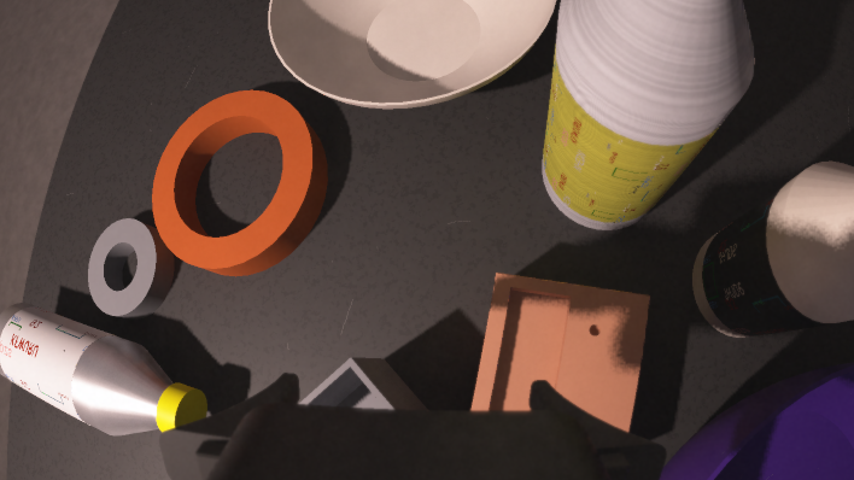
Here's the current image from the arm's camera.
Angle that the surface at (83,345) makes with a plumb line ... 44°
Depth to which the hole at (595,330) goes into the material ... 0.4cm
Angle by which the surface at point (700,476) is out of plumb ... 0°
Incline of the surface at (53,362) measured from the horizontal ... 11°
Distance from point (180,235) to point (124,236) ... 5.2cm
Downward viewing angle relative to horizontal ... 73°
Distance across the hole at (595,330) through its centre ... 0.5cm
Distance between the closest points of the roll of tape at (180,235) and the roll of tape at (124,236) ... 0.8cm
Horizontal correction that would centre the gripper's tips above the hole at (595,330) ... 6.9cm
